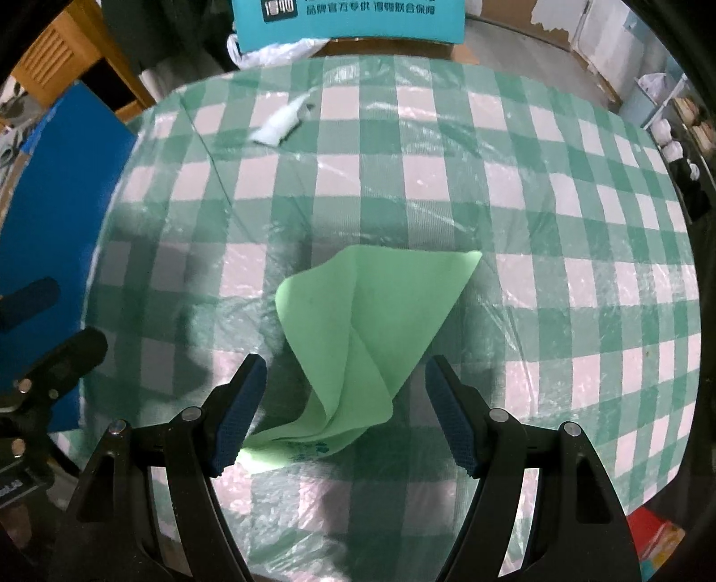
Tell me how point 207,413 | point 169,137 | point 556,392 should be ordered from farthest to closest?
point 169,137 → point 556,392 → point 207,413

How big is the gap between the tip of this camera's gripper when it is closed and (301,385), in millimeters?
37

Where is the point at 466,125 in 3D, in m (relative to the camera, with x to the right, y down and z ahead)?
(0.091, -0.125, 0.170)

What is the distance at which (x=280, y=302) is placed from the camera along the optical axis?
15.9 centimetres

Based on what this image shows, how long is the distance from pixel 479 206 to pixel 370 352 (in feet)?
0.386

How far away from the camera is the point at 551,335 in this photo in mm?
141

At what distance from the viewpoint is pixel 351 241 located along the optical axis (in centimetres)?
16.6

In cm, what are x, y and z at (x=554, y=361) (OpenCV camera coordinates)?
(13.4, 4.6, 13.7)

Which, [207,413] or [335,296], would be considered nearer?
[207,413]

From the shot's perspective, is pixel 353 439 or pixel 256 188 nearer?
pixel 353 439

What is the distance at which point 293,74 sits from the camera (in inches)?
7.20

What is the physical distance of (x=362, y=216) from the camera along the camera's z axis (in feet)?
0.554

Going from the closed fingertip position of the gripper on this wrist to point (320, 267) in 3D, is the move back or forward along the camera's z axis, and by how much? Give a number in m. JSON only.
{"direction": "forward", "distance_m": 0.034}

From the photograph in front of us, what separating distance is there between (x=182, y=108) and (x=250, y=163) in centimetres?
12.2

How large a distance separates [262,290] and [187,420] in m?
0.103

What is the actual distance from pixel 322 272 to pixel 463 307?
3.37 inches

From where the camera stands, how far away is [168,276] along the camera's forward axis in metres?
0.164

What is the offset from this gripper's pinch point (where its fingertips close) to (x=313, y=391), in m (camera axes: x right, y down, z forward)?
(-0.019, 0.020, 0.014)

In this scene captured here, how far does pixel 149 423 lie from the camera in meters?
0.139

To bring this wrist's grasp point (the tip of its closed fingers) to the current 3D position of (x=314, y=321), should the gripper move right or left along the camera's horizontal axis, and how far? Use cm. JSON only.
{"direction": "left", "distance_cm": 1.9}

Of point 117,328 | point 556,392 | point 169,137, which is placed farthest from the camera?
point 169,137

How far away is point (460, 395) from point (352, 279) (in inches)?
3.64

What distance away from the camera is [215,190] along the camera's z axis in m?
0.177

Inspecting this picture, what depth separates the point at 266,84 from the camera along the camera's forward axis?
18.6cm

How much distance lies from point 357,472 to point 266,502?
0.199ft

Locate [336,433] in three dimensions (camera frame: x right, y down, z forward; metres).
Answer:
(-0.005, 0.069, 0.119)
